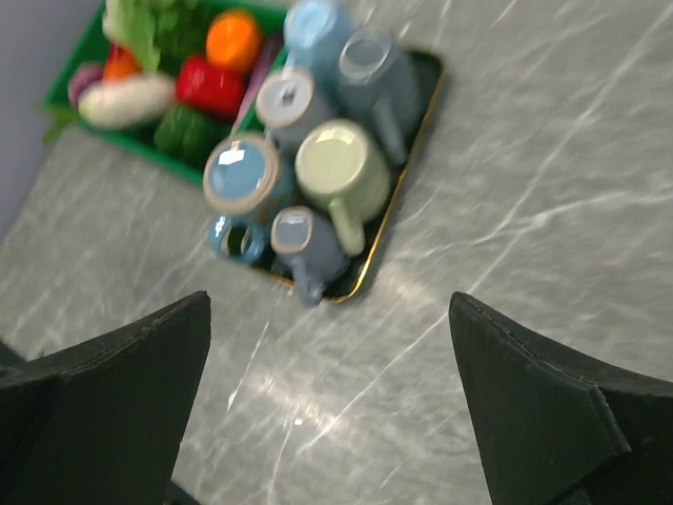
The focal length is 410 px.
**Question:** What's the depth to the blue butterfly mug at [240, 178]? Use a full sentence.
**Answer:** Seen from the camera, the blue butterfly mug at [240, 178] lies at a depth of 399 millimetres.

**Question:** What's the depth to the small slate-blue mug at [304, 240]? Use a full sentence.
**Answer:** Seen from the camera, the small slate-blue mug at [304, 240] lies at a depth of 391 millimetres.

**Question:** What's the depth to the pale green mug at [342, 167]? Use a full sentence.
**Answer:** Seen from the camera, the pale green mug at [342, 167] lies at a depth of 399 millimetres.

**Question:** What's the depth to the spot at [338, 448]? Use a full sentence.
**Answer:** Seen from the camera, the spot at [338, 448] lies at a depth of 428 millimetres.

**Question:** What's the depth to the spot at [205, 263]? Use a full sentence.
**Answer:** Seen from the camera, the spot at [205, 263] lies at a depth of 535 millimetres.

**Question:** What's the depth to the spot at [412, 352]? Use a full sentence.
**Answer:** Seen from the camera, the spot at [412, 352] lies at a depth of 427 millimetres.

